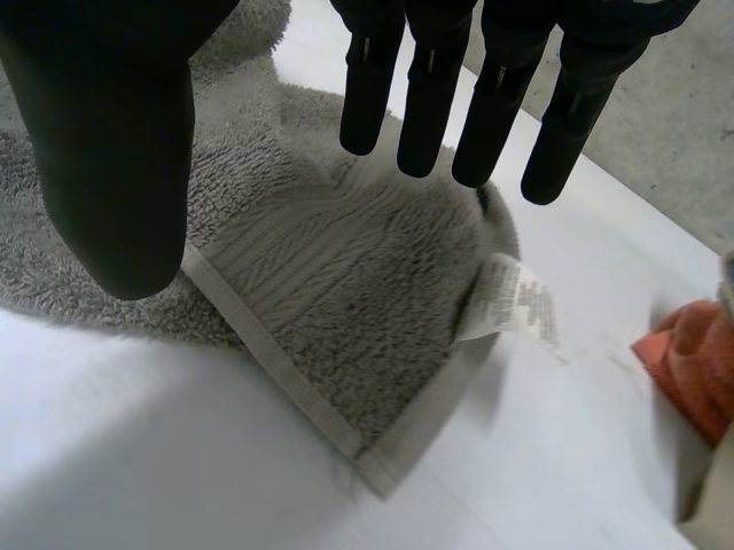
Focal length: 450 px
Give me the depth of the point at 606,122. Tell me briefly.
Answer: Depth: 547 millimeters.
